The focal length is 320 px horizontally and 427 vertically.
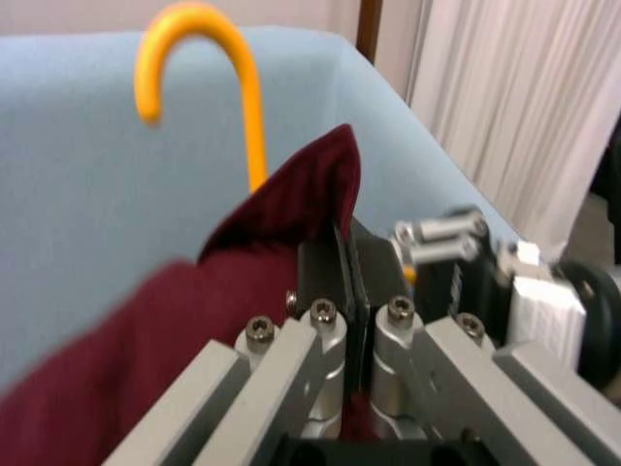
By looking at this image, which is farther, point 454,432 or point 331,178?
point 331,178

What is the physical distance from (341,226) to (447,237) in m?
0.103

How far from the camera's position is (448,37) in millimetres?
1006

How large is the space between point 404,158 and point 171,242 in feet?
1.346

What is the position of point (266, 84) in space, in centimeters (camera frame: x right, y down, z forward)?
(-6.7, -19.1, 53.2)

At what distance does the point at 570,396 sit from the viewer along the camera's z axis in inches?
2.56

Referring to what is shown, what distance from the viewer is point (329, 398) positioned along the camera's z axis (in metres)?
0.094

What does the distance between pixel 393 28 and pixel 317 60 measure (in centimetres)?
56.8

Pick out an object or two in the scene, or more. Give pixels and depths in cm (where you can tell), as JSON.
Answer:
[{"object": "yellow hook", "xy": [248, 89]}, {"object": "red cloth", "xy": [281, 223], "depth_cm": 14.8}]

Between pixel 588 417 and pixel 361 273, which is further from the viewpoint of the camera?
pixel 361 273

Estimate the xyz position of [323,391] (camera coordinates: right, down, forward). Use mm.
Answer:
(5, 34, 92)

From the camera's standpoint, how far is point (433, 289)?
20.7cm

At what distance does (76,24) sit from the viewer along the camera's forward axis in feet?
1.477

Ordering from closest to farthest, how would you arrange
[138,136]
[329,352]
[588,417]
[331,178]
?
[588,417]
[329,352]
[331,178]
[138,136]

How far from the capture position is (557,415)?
2.56 inches

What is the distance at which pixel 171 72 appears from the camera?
44.0cm

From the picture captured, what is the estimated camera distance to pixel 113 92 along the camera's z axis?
40.4cm

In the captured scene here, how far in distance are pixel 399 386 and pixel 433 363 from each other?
0.063 feet
